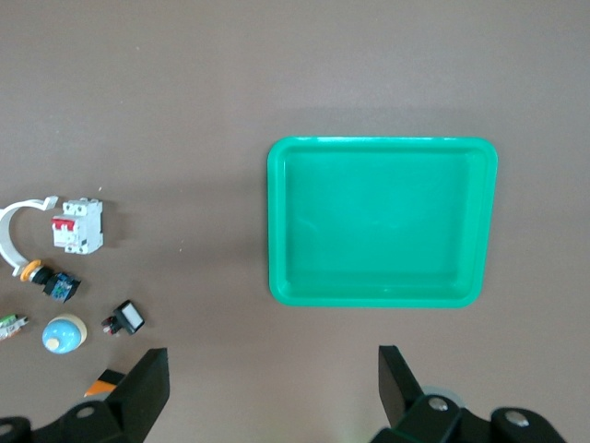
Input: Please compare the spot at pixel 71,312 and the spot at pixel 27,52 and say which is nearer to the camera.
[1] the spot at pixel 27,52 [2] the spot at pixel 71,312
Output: [1]
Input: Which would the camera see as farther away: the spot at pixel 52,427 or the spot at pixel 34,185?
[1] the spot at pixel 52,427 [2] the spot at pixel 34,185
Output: [2]
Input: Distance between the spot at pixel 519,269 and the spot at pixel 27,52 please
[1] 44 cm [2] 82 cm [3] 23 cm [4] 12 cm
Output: [2]
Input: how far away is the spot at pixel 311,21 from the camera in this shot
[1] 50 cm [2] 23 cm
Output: [1]
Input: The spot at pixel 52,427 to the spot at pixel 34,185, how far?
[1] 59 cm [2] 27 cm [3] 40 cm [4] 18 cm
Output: [1]
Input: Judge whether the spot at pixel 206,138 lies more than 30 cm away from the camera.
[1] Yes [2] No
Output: [1]
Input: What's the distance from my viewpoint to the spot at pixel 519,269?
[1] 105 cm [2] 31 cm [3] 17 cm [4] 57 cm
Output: [4]
